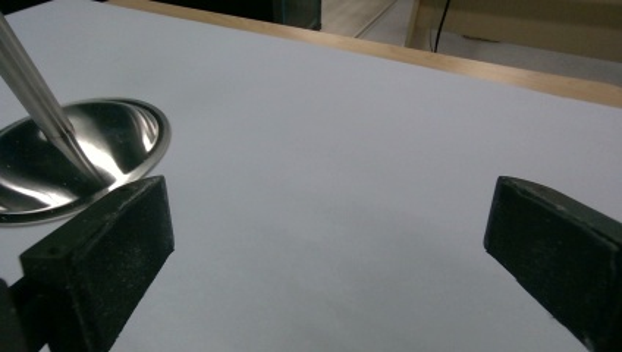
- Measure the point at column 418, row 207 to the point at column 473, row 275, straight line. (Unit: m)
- 0.05 m
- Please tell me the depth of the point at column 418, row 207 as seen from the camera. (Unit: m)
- 0.21 m
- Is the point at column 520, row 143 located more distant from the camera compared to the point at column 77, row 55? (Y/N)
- N
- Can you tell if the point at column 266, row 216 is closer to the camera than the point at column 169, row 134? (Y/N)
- Y
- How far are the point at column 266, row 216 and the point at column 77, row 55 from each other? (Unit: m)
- 0.36 m
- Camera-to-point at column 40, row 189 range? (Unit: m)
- 0.22 m
